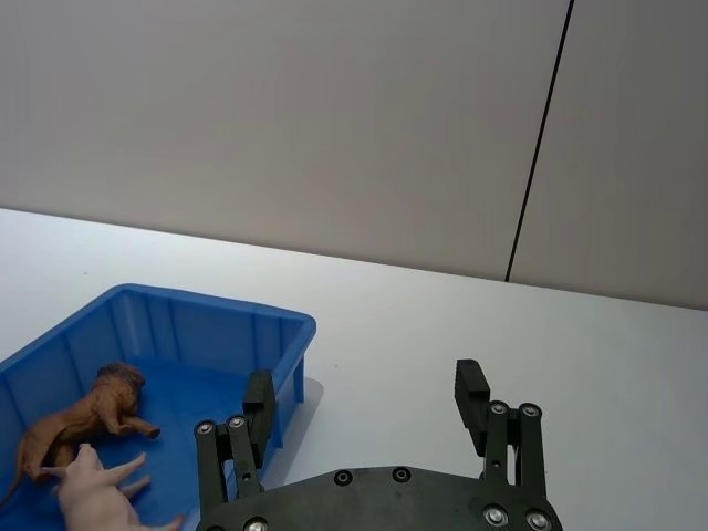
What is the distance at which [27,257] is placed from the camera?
54.4 centimetres

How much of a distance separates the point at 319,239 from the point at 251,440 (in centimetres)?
46.9

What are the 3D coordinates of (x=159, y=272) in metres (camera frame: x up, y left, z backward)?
(-0.008, 0.236, -0.533)

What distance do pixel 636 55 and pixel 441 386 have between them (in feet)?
1.221

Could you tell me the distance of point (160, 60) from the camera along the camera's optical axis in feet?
1.728

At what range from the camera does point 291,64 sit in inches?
19.75

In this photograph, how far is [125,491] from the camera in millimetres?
275

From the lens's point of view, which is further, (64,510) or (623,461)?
(623,461)

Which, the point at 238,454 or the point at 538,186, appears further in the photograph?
the point at 538,186

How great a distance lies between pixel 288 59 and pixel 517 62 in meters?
0.252

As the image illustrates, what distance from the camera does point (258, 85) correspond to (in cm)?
51.9

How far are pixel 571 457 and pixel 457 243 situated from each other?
0.290m

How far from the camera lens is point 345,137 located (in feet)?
1.728

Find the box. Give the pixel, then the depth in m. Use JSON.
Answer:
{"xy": [282, 332], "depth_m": 0.349}

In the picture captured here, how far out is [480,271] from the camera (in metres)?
0.569

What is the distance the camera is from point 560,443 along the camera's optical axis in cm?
34.0

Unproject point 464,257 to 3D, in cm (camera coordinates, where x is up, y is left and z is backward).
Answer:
(1.1, -14.5, -56.6)

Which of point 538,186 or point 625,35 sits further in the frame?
point 538,186
